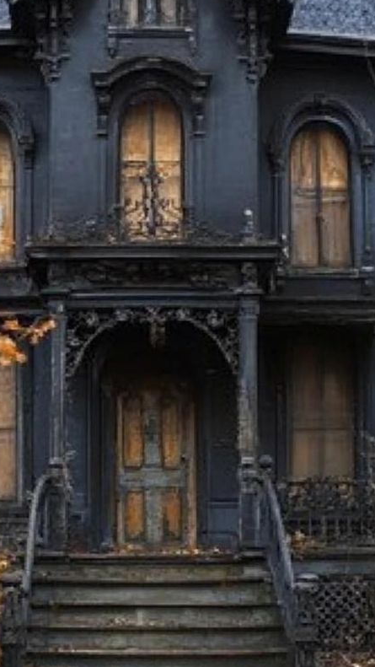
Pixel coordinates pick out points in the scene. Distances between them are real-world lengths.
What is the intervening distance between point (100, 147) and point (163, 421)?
374 centimetres

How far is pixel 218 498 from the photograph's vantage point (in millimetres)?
22523

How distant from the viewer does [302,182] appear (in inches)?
939

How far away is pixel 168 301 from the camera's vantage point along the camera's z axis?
69.1 ft

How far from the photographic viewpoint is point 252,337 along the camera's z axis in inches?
826

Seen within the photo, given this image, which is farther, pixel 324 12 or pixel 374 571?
pixel 324 12

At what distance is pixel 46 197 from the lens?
23.3 metres

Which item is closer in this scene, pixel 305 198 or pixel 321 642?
pixel 321 642

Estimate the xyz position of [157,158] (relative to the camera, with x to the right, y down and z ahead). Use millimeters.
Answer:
(-404, -2322, 22863)

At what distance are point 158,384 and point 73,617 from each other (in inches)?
199

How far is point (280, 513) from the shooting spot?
2011cm

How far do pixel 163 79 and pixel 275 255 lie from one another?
336cm

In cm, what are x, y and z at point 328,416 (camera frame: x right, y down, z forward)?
(192, 114, 2351)

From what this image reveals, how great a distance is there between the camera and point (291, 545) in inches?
826

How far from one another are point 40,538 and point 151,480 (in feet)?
9.32

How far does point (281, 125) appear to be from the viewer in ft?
77.6

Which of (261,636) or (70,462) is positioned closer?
(261,636)

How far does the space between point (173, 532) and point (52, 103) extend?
589 centimetres

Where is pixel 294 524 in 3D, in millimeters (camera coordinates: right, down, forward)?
(1381, 2469, 22199)

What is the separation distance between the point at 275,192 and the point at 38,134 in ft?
11.0

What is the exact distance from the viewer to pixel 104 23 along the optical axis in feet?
74.8
